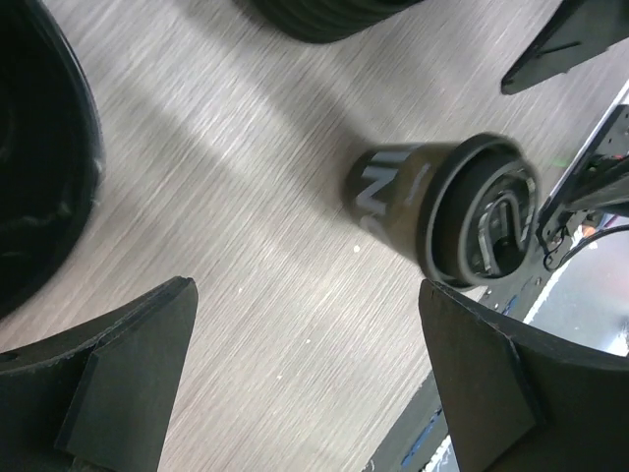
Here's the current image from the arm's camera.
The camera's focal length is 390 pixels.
Tell me the distance between the camera and the point at (161, 264). Roughly is fine.
Answer:
9in
How far does the camera sit from the point at (142, 98)? Roughly is fine.
Answer:
8in
Compare the point at (297, 141) with the point at (540, 274): which one is closer to the camera?
Answer:
the point at (297, 141)
Range to the point at (379, 156)? Roughly is fine.
Answer:
10in
What's the depth of the point at (213, 388) in this frame? Roughly is fine.
Answer:
10in
How far would I have to move to get from the point at (297, 141) to the point at (213, 388) in a straight line? Roughly is fine.
Answer:
7in
Looking at this photo, what's the depth of the point at (195, 365)? Roughly is fine.
Answer:
10in
